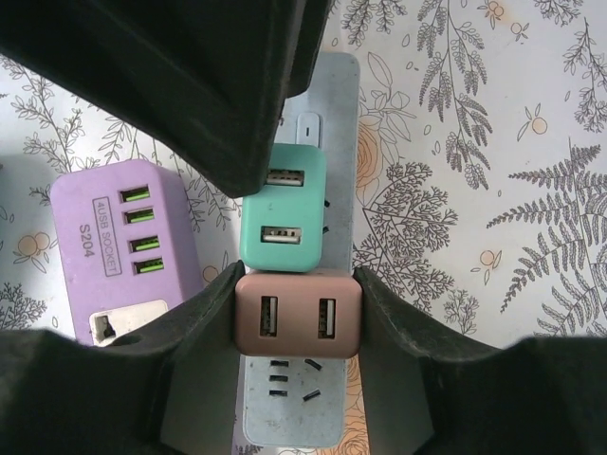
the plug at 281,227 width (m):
0.025
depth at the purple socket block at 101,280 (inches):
6.2
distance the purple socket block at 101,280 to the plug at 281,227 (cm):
9.2
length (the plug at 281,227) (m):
0.039
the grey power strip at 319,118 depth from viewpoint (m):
0.162
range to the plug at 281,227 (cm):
11.6
